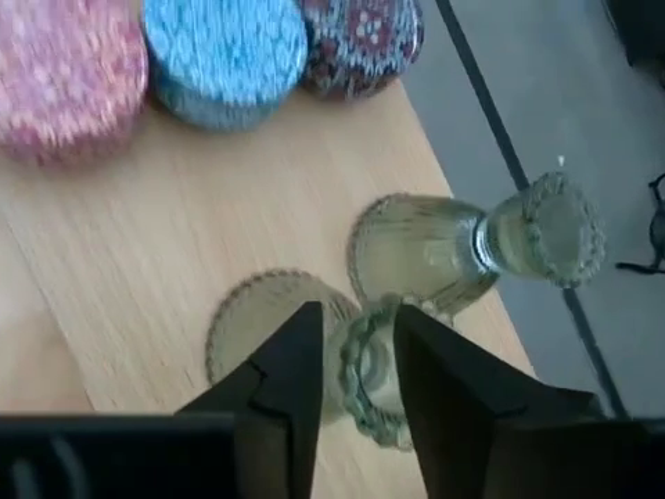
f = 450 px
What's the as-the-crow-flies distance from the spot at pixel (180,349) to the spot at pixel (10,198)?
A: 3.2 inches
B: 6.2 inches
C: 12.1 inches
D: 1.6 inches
A: 3.2 inches
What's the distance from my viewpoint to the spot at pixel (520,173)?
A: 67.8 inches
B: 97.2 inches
A: 67.8 inches
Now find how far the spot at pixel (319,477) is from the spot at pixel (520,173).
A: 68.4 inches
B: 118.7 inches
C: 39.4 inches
A: 68.4 inches
